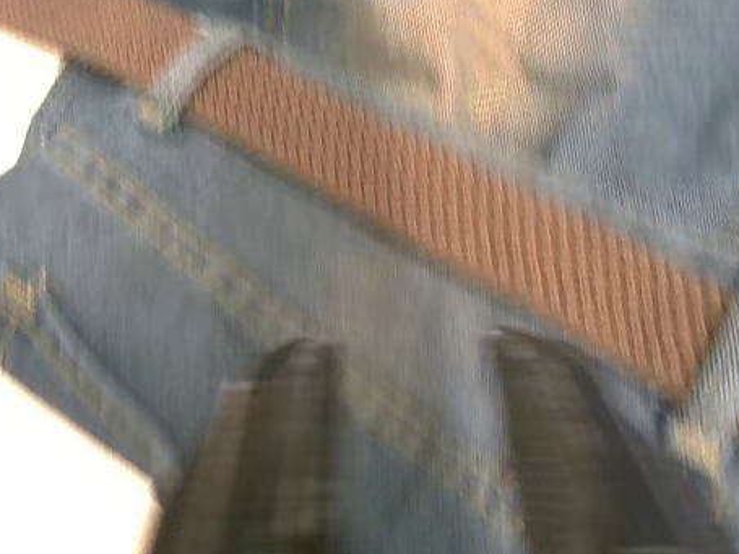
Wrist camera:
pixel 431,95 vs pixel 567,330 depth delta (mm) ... 24
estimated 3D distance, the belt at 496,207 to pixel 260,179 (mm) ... 56
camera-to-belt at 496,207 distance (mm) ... 136
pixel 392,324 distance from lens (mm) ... 136
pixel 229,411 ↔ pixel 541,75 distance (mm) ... 112
